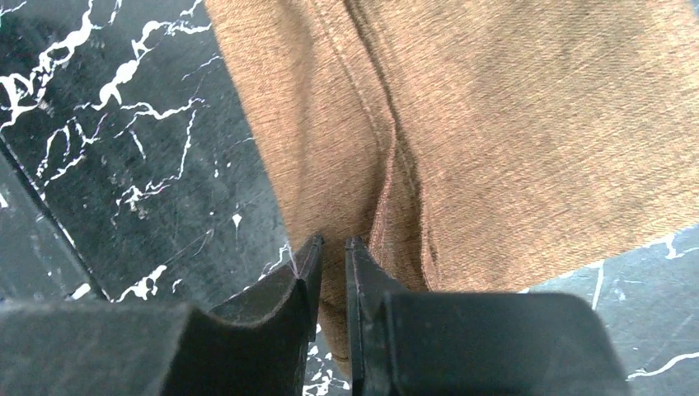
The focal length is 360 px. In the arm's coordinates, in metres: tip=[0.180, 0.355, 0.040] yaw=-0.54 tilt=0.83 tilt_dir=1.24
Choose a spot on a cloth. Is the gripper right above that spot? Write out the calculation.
Cloth: pixel (474, 127)
Spot straight below the gripper: (338, 238)
Error right in the image ≈ 0.059 m
Error up in the image ≈ 0.048 m
Image right, in the arm's axes = (cos(yaw), sin(yaw)) = (cos(-0.54), sin(-0.54)) = (0.858, -0.514)
Image up, in the arm's axes = (-sin(yaw), cos(yaw)) = (0.514, 0.858)
Move = error right × image right + error up × image up = 0.059 × (0.858, -0.514) + 0.048 × (0.514, 0.858) = (0.075, 0.011) m
Target = tip + move = (0.180, 0.355) + (0.075, 0.011) = (0.255, 0.366) m
Length of the move = √(0.075² + 0.011²) = 0.076 m
Lined up (within 0.02 m)? 0.076 ≥ 0.02, so no
